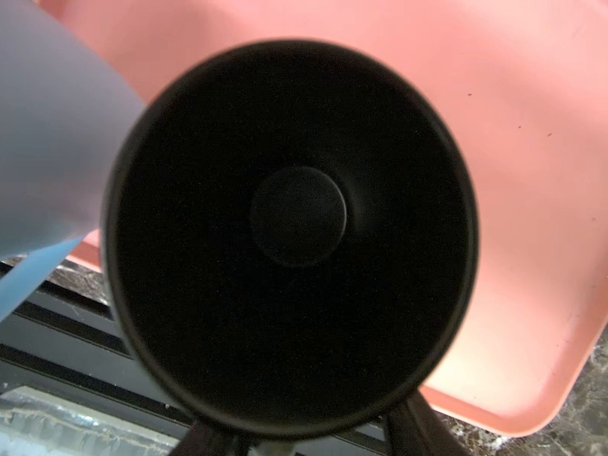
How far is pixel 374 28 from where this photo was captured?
14.7 centimetres

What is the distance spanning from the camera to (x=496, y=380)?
17.9 centimetres

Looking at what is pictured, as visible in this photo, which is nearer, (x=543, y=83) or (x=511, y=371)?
(x=543, y=83)

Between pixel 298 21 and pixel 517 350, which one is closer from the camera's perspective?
pixel 298 21

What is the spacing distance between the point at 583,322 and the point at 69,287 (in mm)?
347

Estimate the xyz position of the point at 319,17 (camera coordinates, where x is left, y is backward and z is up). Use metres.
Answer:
(-0.010, -0.146, 0.114)

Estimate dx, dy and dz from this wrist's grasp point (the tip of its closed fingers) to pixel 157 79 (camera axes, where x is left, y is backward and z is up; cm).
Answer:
(8.7, -5.3, 12.8)

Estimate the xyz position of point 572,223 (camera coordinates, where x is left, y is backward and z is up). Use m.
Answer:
(-0.186, -0.165, 0.003)

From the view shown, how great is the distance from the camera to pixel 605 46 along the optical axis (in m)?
0.150

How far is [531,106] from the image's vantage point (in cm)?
15.5

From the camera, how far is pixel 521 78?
152mm

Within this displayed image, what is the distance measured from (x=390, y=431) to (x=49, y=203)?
0.389ft

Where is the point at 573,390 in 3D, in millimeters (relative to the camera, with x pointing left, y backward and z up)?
(-211, -186, -118)

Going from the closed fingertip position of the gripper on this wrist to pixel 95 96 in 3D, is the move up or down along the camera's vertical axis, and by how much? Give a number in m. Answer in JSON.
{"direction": "up", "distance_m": 0.090}

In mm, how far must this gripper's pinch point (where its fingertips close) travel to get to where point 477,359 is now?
150

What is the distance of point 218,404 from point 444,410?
0.602 ft

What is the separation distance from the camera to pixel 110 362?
6.74 inches

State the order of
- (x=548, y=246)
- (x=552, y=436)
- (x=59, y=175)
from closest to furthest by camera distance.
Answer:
(x=59, y=175), (x=548, y=246), (x=552, y=436)

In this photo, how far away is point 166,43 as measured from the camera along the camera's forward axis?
146 millimetres

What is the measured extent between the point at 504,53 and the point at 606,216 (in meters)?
0.129

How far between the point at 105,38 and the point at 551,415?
36.0 centimetres

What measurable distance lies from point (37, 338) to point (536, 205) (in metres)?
0.332

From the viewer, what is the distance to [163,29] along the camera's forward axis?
14.5cm

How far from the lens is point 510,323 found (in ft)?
0.569

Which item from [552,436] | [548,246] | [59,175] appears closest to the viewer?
[59,175]

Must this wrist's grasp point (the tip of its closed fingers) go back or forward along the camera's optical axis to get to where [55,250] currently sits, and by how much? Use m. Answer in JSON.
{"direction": "forward", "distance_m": 0.025}
